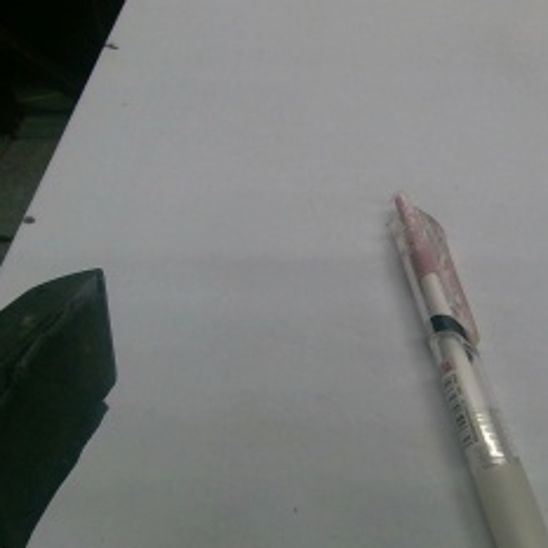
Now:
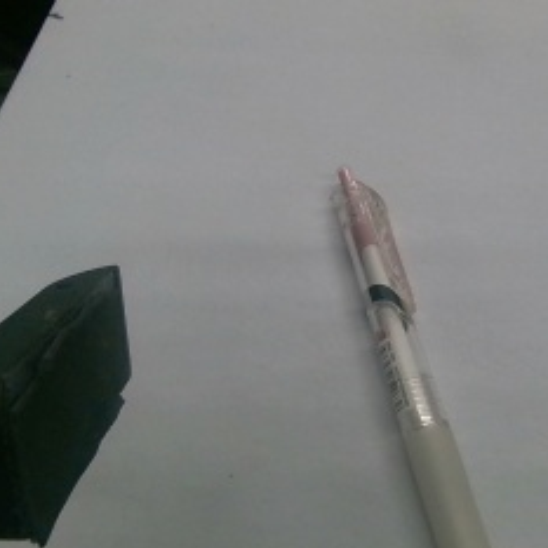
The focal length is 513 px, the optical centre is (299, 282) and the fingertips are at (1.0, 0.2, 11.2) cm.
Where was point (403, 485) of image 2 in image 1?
[473, 525]
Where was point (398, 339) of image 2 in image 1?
[464, 372]
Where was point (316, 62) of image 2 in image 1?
[366, 83]
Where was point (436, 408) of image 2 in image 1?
[506, 443]
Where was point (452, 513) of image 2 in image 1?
out of view
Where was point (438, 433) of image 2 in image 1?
[510, 472]
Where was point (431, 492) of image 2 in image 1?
[505, 534]
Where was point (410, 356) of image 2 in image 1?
[477, 390]
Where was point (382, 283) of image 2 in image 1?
[444, 313]
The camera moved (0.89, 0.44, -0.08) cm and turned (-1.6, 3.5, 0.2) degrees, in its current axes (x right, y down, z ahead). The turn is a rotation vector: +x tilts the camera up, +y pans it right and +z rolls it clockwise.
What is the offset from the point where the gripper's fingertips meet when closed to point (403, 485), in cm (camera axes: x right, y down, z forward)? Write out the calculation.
In image 1: (473, 525)
Lens distortion: small
Corrected for the turn = (473, 525) rotated by (1.6, -3.5, -0.2) degrees = (438, 503)
Parallax in x = 438 - 403 = 35 px
Pixels from centre = 438 - 299 = 139 px
Depth = (focal length * move right - pixels from centre * move ahead) / parallax = (513 * 0.89 - 139 * (-0.08)) / 35 = (456.57 - (-11.12)) / 35 = 467.69 / 35 = 13.4 cm
Right of the camera = (x - centre x) * depth / focal length = (403 - 299) * 13.4 / 513 = 2.7 cm
Down from the camera = (y - centre y) * depth / focal length = (485 - 282) * 13.4 / 513 = 5.3 cm
Offset = (right, down, depth) - fingertips = (2.7, 5.3, 13.4) - (1.0, 0.2, 11.2) = (1.7, 5.1, 2.2) cm
Is that point where the fingertips would close? no
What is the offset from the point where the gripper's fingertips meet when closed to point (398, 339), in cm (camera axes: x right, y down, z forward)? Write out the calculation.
In image 1: (464, 372)
Lens distortion: small
Corrected for the turn = (464, 372) rotated by (1.6, -3.5, -0.2) degrees = (430, 355)
Parallax in x = 430 - 398 = 32 px
Pixels from centre = 430 - 299 = 131 px
Depth = (focal length * move right - pixels from centre * move ahead) / parallax = (513 * 0.89 - 131 * (-0.08)) / 32 = (456.57 - (-10.48)) / 32 = 467.05 / 32 = 14.6 cm
Right of the camera = (x - centre x) * depth / focal length = (398 - 299) * 14.6 / 513 = 2.8 cm
Down from the camera = (y - centre y) * depth / focal length = (339 - 282) * 14.6 / 513 = 1.6 cm
Offset = (right, down, depth) - fingertips = (2.8, 1.6, 14.6) - (1.0, 0.2, 11.2) = (1.8, 1.4, 3.4) cm
Is that point where the fingertips would close? no
